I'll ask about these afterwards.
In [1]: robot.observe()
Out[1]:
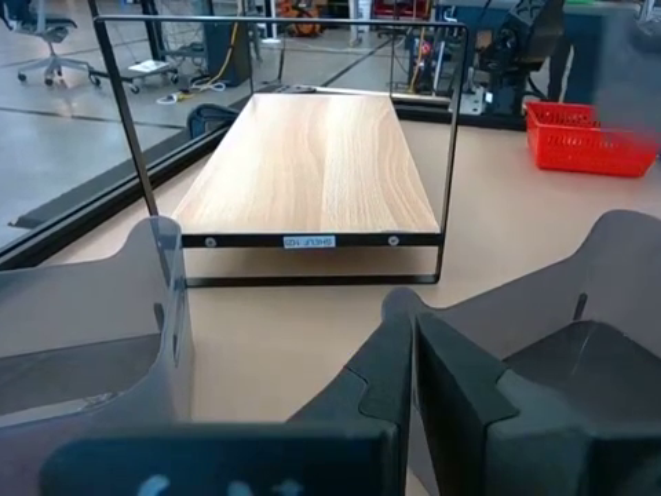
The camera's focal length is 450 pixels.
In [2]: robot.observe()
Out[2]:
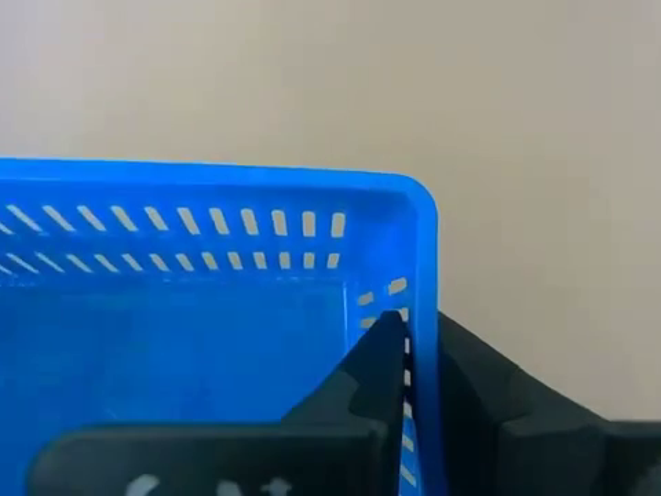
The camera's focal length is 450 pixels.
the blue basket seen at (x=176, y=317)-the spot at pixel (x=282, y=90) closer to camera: the blue basket seen at (x=176, y=317)
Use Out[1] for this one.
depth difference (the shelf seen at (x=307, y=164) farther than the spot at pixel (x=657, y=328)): 14.4 cm
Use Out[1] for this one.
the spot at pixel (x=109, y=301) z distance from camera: 30.4 cm
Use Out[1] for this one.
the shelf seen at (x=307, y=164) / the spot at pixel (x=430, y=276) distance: 15.9 cm
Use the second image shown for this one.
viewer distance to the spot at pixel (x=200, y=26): 22.4 cm
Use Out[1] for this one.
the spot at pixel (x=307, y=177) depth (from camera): 39.4 cm
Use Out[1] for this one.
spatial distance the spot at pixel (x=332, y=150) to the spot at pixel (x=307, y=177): 6.9 cm
